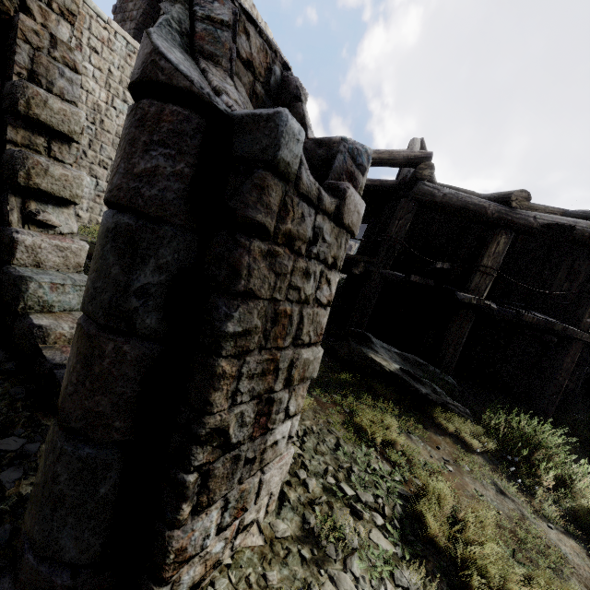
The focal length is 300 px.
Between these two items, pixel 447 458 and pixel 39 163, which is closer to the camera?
pixel 39 163

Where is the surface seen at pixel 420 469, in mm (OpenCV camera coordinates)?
(1677, 2328, 3932)

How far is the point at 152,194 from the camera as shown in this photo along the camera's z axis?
1477 millimetres

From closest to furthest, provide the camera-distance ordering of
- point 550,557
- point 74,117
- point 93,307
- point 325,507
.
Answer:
point 93,307 < point 325,507 < point 550,557 < point 74,117

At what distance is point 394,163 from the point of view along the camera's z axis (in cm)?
749

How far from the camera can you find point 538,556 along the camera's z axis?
3.32 metres

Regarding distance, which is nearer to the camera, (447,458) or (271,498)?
(271,498)

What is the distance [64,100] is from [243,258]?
5.22 meters

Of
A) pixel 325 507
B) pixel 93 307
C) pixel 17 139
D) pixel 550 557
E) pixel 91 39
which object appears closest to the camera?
pixel 93 307

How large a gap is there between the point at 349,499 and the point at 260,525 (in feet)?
3.76

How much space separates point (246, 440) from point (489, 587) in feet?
9.47

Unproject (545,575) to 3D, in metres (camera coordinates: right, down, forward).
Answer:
(2.52, 2.83, 2.97)

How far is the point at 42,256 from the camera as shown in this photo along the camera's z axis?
3783 mm

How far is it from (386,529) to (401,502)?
42 centimetres

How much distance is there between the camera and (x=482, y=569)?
107 inches

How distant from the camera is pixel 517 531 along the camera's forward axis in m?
3.56

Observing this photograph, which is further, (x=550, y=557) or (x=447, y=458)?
(x=447, y=458)

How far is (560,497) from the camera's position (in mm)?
4637

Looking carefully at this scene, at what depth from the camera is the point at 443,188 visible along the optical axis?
7086mm

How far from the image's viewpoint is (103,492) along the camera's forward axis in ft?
5.22

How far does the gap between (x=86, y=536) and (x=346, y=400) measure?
4074mm

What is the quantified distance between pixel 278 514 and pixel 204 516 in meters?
1.18

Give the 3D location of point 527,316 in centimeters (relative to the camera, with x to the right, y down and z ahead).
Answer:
(517, 48, 655)
